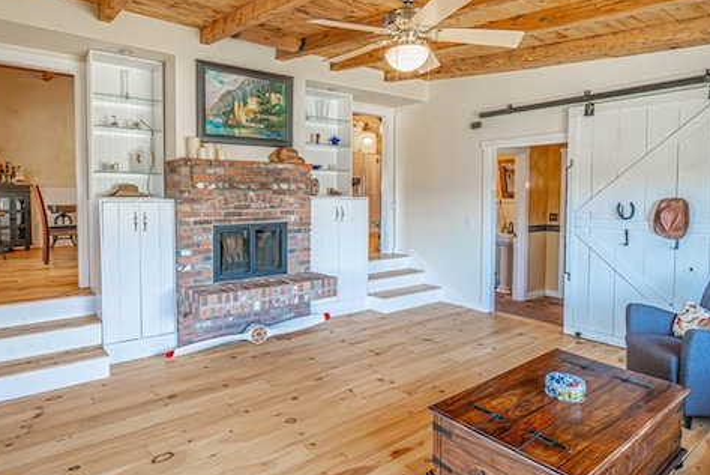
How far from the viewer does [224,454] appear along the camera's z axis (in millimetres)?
2689

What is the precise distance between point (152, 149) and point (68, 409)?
2603 millimetres

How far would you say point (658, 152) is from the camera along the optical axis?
4491 mm

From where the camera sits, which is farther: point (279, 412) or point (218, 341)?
point (218, 341)

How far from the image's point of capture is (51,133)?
7487mm

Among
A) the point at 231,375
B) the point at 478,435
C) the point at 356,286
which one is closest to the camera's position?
the point at 478,435

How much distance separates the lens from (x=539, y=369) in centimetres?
282

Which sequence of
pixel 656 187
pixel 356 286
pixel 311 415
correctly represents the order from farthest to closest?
pixel 356 286 > pixel 656 187 > pixel 311 415

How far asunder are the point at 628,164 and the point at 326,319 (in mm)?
3520

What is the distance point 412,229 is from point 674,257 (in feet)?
10.3

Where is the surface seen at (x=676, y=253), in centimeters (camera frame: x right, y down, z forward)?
(297, 13, 449)

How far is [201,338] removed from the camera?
14.3 ft

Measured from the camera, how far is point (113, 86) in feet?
14.1

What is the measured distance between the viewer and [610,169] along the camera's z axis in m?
4.81

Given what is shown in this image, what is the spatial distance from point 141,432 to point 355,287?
321cm

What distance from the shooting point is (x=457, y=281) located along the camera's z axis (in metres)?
6.28

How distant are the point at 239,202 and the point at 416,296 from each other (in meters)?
2.77

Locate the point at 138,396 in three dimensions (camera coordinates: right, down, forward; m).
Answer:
(-1.63, 1.19, 3.36)

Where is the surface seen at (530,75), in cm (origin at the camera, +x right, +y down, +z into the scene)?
(200, -187, 527)

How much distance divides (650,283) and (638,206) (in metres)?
0.75

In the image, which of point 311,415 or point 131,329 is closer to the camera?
point 311,415

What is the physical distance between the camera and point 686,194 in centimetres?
438

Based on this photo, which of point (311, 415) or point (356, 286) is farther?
point (356, 286)
